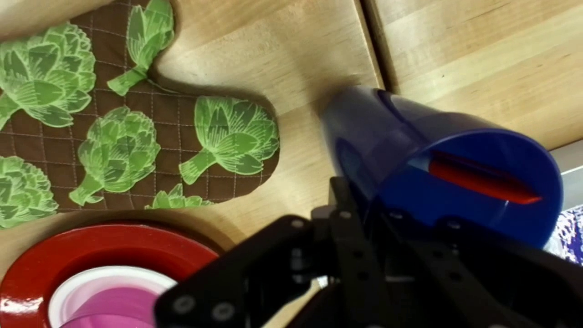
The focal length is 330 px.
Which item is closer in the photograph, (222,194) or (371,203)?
(371,203)

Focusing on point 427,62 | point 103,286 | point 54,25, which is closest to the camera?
point 54,25

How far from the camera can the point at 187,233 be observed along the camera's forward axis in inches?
13.28

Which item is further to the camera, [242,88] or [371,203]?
[242,88]

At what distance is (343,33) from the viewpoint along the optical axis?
27.5cm

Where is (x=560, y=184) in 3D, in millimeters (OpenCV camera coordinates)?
(118, 9, 147)

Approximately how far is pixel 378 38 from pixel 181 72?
167mm

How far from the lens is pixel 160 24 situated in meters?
0.238

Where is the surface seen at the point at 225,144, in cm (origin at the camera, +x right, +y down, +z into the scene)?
(-5.3, -1.6, 26.6)

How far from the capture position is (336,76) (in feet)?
0.944

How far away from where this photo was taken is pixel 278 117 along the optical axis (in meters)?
0.297

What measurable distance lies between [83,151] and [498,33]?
0.358 m

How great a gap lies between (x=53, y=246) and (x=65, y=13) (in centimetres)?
20.0

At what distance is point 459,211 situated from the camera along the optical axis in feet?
0.663

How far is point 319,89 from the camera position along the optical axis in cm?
29.1

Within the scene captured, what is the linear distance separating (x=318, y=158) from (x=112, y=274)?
229 millimetres

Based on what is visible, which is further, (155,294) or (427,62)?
(155,294)

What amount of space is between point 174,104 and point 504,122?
0.998 feet

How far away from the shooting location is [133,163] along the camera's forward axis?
0.881ft

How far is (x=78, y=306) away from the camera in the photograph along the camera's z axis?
34.6 cm

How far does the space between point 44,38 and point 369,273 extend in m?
0.265

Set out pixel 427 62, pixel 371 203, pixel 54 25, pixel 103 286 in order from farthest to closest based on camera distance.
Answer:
1. pixel 103 286
2. pixel 427 62
3. pixel 54 25
4. pixel 371 203

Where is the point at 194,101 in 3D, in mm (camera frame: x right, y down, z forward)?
(-75, -49, 257)
